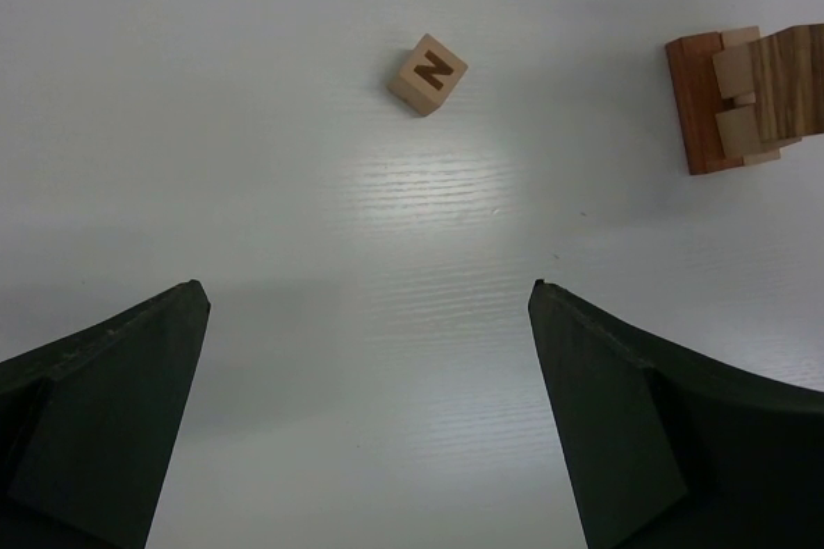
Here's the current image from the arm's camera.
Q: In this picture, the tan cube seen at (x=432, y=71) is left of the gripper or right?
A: right
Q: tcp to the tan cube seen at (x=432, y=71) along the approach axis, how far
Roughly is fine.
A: about 0.17 m
